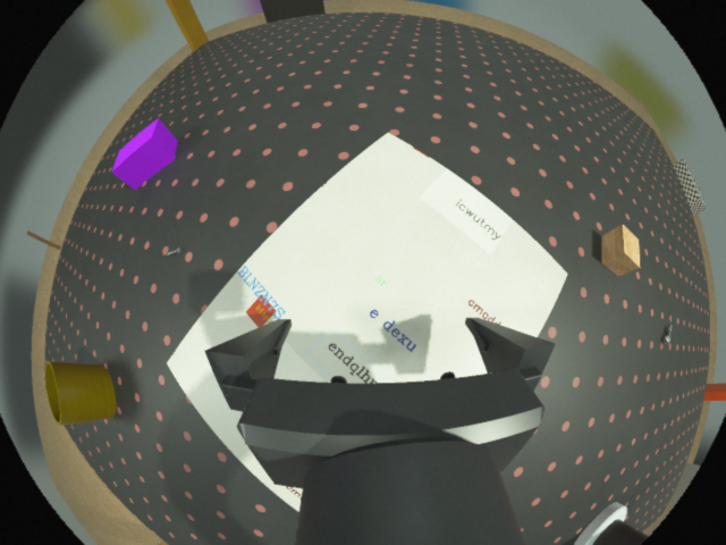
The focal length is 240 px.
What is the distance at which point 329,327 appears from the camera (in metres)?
0.160

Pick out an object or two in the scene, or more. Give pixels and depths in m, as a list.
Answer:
- block (621, 251): 0.131 m

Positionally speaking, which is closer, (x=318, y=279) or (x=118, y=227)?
(x=318, y=279)

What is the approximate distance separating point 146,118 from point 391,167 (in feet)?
1.713

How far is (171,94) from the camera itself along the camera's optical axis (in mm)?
290

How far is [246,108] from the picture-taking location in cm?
23.4

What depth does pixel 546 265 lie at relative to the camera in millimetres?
162

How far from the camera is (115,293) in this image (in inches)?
7.02

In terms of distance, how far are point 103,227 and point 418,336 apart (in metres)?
0.445

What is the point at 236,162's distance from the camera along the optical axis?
8.12 inches

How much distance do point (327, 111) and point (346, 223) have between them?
0.142m

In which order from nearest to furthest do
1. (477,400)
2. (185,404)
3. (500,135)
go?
(477,400) → (185,404) → (500,135)

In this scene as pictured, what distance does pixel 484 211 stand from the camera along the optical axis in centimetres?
17.7

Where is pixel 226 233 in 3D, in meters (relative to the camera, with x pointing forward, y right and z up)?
(0.185, -0.118, 0.034)

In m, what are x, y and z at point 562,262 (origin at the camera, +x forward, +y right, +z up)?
(0.162, 0.174, 0.008)

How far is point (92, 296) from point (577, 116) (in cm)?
77.1

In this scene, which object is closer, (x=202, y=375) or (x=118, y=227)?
(x=202, y=375)

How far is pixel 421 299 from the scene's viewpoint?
162 millimetres
